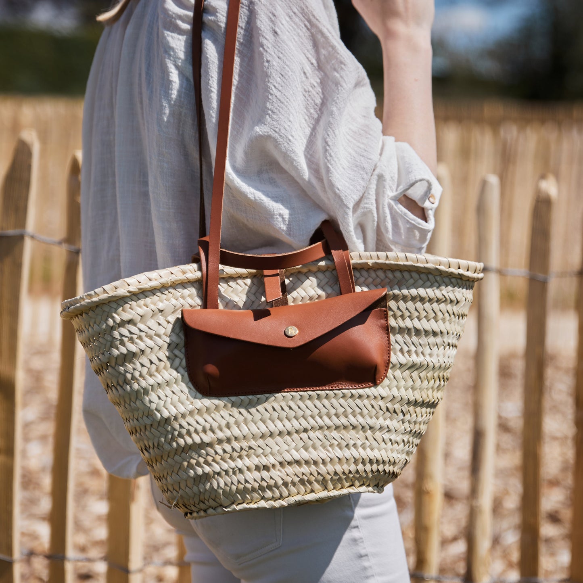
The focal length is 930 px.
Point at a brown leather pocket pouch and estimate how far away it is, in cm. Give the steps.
Location: (289, 346)
Endpoints: (186, 355), (389, 337)
Span in pixels = sqrt((389 - 186)^2 + (355 - 337)^2) = 204 px
True span: about 20.2 cm
Depth = focal length * true span / span in pixels = 930 * 20.2 / 204 = 92.1 cm
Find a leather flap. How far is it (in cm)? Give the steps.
Location: (282, 319)
Endpoints: (184, 324), (385, 306)
Span in pixels = sqrt((385 - 184)^2 + (324 - 306)^2) = 202 px
True span: about 20.0 cm
Depth = focal length * true span / span in pixels = 930 * 20.0 / 202 = 92.1 cm
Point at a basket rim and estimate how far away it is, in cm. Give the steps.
Location: (230, 272)
Endpoints: (61, 306), (480, 263)
Span in pixels = sqrt((480 - 61)^2 + (306 - 263)^2) = 421 px
True span: about 42.6 cm
Depth = focal length * true span / span in pixels = 930 * 42.6 / 421 = 94.1 cm
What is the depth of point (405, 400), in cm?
97.4
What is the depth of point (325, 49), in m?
0.96
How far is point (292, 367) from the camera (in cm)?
92.4
